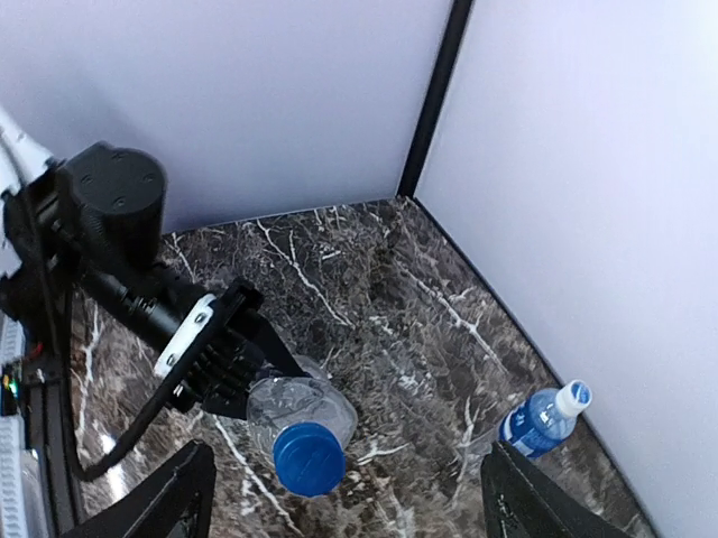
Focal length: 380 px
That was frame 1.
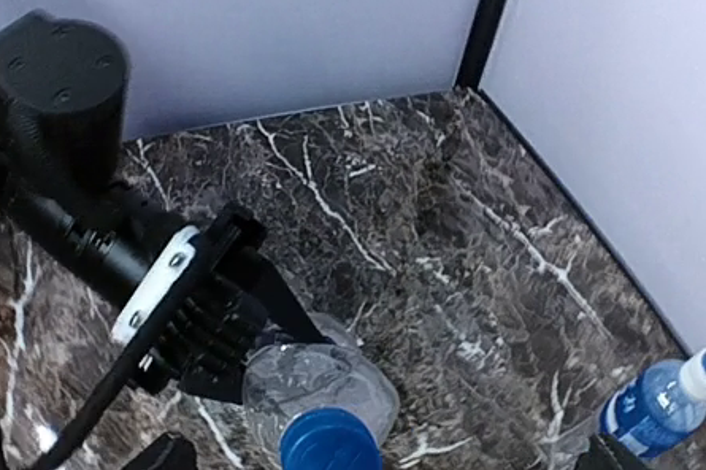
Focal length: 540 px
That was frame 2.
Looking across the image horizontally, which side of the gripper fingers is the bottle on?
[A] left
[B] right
B
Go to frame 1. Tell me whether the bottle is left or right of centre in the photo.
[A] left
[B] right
B
